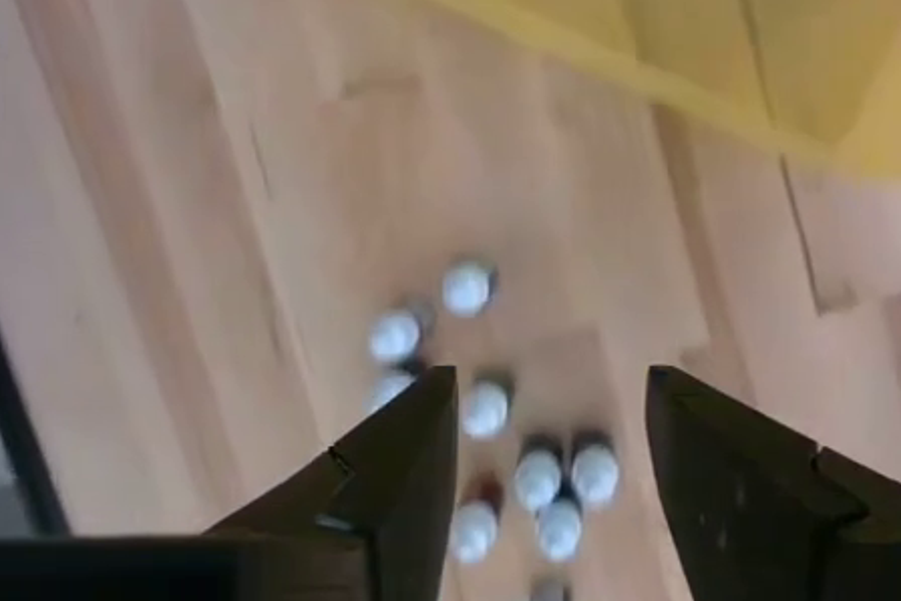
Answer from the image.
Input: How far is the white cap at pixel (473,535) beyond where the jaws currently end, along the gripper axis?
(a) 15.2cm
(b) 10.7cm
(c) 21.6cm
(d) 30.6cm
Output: b
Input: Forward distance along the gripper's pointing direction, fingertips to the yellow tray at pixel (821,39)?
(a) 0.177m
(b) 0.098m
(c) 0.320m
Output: a
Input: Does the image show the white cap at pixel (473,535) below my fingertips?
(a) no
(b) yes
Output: b
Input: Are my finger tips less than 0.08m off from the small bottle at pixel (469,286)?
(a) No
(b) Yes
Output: a
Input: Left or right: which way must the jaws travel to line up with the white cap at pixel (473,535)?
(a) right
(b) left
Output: b
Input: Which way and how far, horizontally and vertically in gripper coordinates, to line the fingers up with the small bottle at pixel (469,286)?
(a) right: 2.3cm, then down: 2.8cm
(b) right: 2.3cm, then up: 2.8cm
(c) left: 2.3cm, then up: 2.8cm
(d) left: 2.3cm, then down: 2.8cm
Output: d
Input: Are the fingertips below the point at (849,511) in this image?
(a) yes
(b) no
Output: b
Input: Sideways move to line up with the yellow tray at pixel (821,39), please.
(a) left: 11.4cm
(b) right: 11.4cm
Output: b
